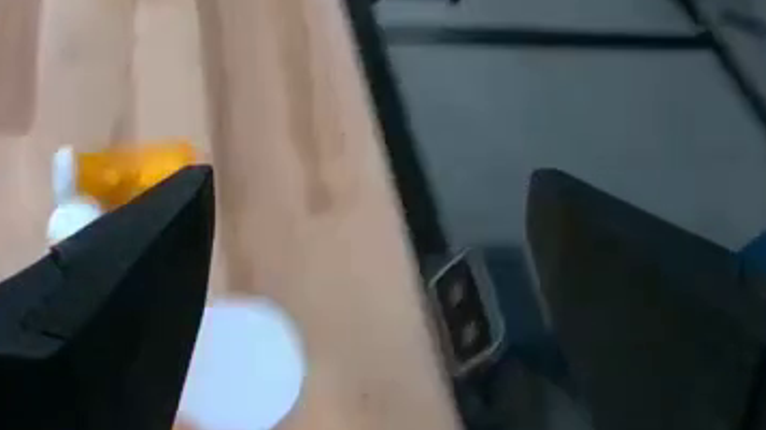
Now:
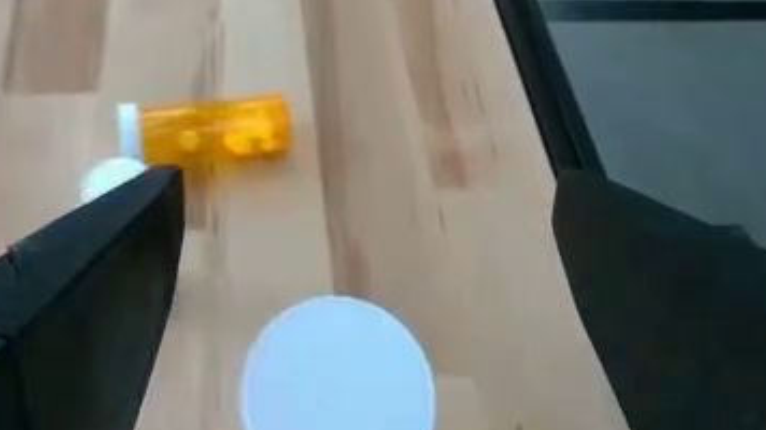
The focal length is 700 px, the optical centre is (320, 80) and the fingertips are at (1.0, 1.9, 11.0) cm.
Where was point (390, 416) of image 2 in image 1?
[261, 390]
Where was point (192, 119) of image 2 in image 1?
[115, 160]
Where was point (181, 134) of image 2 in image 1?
[105, 172]
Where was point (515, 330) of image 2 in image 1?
[364, 324]
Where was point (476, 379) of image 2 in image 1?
[333, 360]
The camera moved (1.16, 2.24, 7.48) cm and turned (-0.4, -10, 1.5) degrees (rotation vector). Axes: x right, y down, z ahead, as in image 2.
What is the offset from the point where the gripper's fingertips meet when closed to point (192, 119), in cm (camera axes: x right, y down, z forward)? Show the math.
In image 1: (115, 160)
Lens distortion: small
With the camera's turn undone = (115, 160) rotated by (0.4, 10, -1.5) degrees = (245, 156)
Parallax in x = 245 - 192 = 53 px
Pixels from centre = 245 - 320 = -75 px
Depth = (focal length * move right - pixels from centre * move ahead) / parallax = (700 * 1.16 - (-75) * 7.48) / 53 = (812 - (-561)) / 53 = 1373 / 53 = 25.9 cm
Right of the camera = (x - centre x) * depth / focal length = (192 - 320) * 25.9 / 700 = -4.7 cm
Down from the camera = (y - centre y) * depth / focal length = (119 - 80) * 25.9 / 700 = 1.4 cm
Offset = (right, down, depth) - fingertips = (-4.7, 1.4, 25.9) - (1.0, 1.9, 11.0) = (-5.7, -0.5, 14.9) cm
Between the fingers? no
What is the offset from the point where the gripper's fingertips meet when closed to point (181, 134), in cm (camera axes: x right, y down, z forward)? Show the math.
In image 1: (105, 172)
Lens distortion: small
With the camera's turn undone = (105, 172) rotated by (0.4, 10, -1.5) degrees = (236, 168)
Parallax in x = 236 - 181 = 55 px
Pixels from centre = 236 - 320 = -84 px
Depth = (focal length * move right - pixels from centre * move ahead) / parallax = (700 * 1.16 - (-84) * 7.48) / 55 = (812 - (-628.32)) / 55 = 1440.32 / 55 = 26.2 cm
Right of the camera = (x - centre x) * depth / focal length = (181 - 320) * 26.2 / 700 = -5.2 cm
Down from the camera = (y - centre y) * depth / focal length = (134 - 80) * 26.2 / 700 = 2.0 cm
Offset = (right, down, depth) - fingertips = (-5.2, 2.0, 26.2) - (1.0, 1.9, 11.0) = (-6.2, 0.1, 15.2) cm
Between the fingers? no
